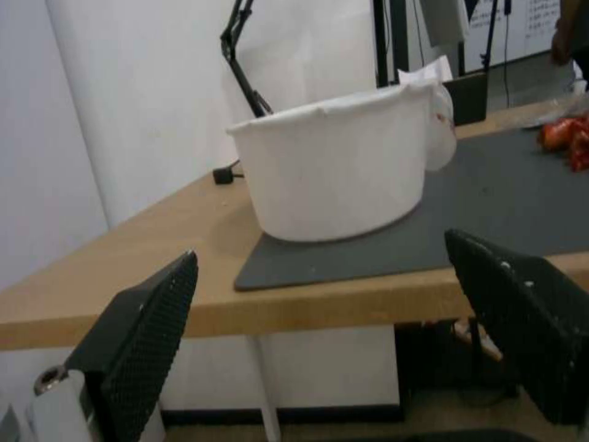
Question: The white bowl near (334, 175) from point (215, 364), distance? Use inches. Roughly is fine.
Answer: approx. 42 in

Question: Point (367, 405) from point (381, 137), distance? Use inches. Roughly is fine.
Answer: approx. 40 in

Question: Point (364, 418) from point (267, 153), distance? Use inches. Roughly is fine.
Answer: approx. 40 in

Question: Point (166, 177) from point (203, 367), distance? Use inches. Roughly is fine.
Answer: approx. 23 in

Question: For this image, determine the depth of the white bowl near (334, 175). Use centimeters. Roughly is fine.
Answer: approx. 26 cm

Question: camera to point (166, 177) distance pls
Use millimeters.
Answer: approx. 982 mm

